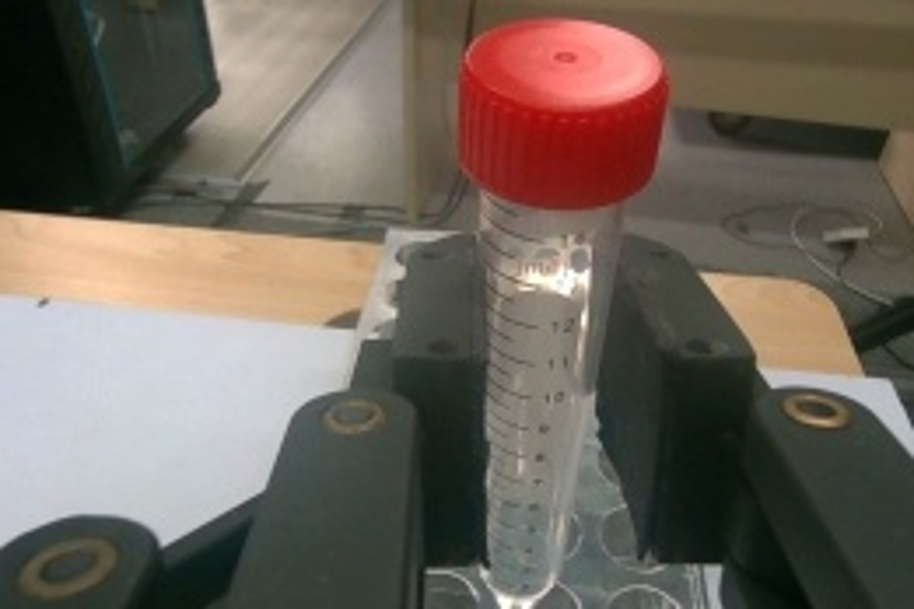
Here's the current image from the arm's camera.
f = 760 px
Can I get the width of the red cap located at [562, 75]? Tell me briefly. The red cap located at [562, 75] is roughly 0.7in across.
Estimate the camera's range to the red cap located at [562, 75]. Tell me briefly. Seen from the camera, the red cap located at [562, 75] lies at a depth of 2.7in.
